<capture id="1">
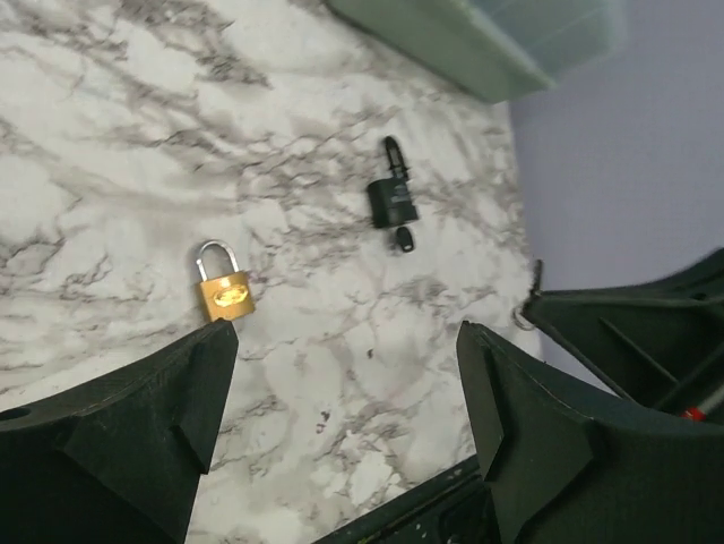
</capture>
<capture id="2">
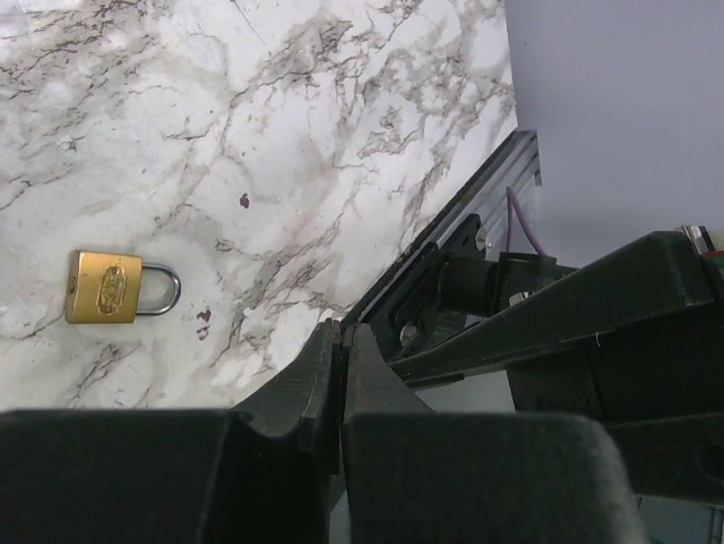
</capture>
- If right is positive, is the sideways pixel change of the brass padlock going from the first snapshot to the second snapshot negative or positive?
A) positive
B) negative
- B) negative
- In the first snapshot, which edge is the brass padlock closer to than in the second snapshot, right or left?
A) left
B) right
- B) right
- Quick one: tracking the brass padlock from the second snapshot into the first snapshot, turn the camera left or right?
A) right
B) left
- A) right
